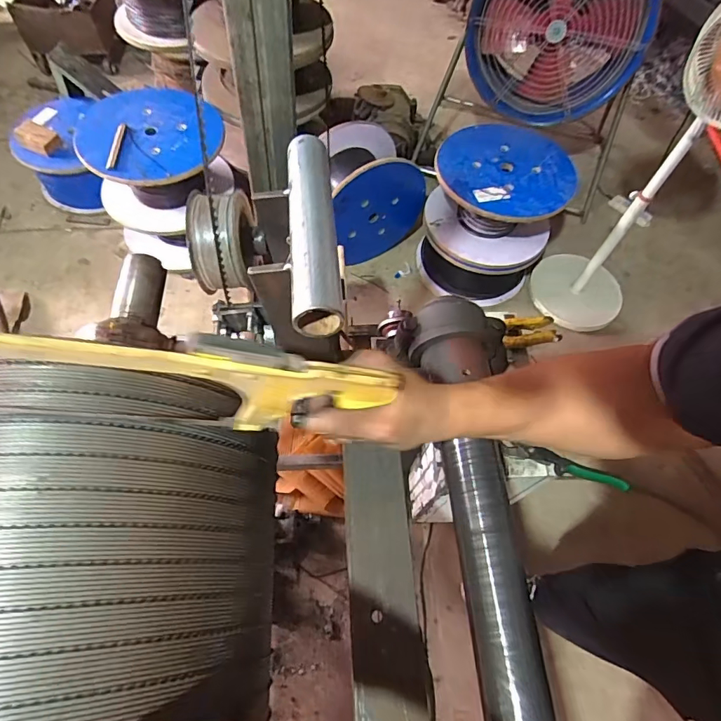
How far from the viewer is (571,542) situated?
4.477 feet

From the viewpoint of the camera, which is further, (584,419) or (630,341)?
(630,341)

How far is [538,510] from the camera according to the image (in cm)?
127.3

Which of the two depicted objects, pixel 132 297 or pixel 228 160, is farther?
pixel 228 160

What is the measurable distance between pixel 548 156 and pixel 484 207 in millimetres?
317

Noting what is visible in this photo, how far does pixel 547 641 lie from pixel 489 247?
1110mm

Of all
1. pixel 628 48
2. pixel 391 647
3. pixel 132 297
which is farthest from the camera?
pixel 628 48

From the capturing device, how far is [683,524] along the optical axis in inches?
51.06

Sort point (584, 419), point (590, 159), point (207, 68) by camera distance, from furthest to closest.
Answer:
1. point (590, 159)
2. point (207, 68)
3. point (584, 419)

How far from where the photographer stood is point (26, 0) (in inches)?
79.27

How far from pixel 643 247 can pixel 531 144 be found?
683mm

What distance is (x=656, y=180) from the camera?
117.4cm

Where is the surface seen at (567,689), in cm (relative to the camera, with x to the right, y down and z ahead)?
(49.4, 78.3, 106.7)

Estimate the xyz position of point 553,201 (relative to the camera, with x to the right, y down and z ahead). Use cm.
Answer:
(54.6, -45.0, 126.9)

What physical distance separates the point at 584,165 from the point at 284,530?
6.353 feet

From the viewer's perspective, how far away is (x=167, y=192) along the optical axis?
1.37 meters

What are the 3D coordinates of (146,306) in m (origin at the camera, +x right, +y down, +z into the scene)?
(-0.291, -0.074, 0.610)

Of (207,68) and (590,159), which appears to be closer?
(207,68)

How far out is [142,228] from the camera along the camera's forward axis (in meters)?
1.42

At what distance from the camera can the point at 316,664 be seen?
1.07m

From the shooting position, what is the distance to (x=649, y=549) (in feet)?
4.25

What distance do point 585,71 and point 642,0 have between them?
0.21 meters

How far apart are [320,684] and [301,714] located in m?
0.07
